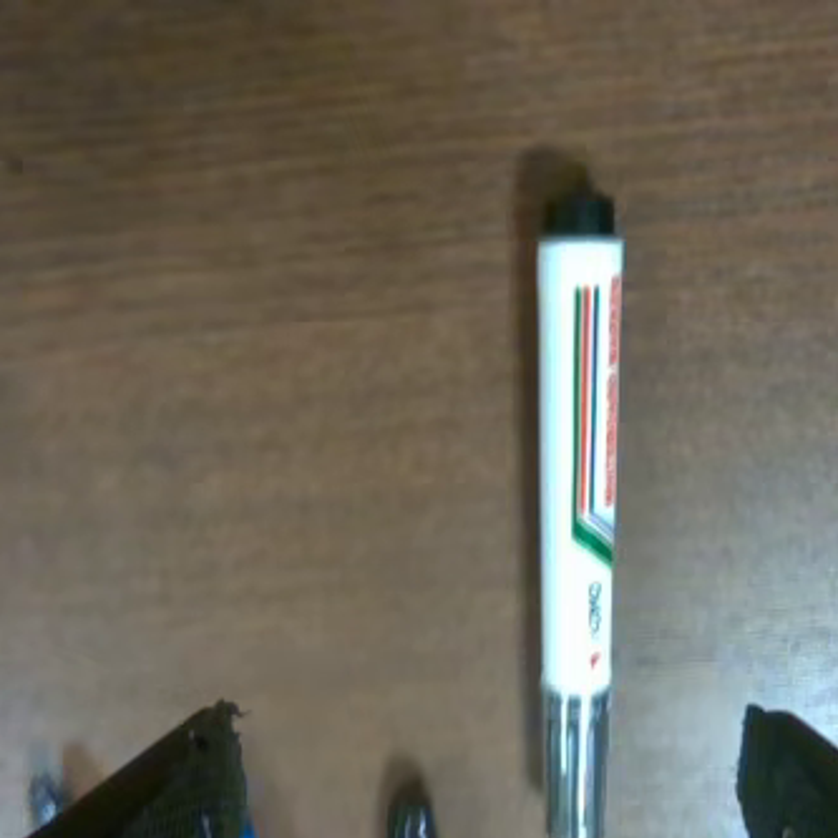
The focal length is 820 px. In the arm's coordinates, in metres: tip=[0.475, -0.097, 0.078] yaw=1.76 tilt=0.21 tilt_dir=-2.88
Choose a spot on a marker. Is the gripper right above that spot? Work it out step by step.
Marker: at (577, 504)
Where the gripper would land: (506, 523)
Offset right in the picture ~ 0.014 m
Offset up in the picture ~ 0.010 m
Picture right, in the arm's axes = (cos(yaw), sin(yaw)) = (cos(1.76), sin(1.76)) = (-0.188, 0.982)
Picture up, in the arm's axes = (-sin(yaw), cos(yaw)) = (-0.982, -0.188)
Move = offset right * picture right + offset up * picture up = 0.014 * (-0.188, 0.982) + 0.010 * (-0.982, -0.188) = (-0.012, 0.012) m
Goal = tip + move = (0.475, -0.097) + (-0.012, 0.012) = (0.463, -0.085) m
Distance to move = sqrt((-0.012)**2 + 0.012**2) = 0.017 m
Lined up (within 0.02 m)? 0.017 < 0.02, so yes
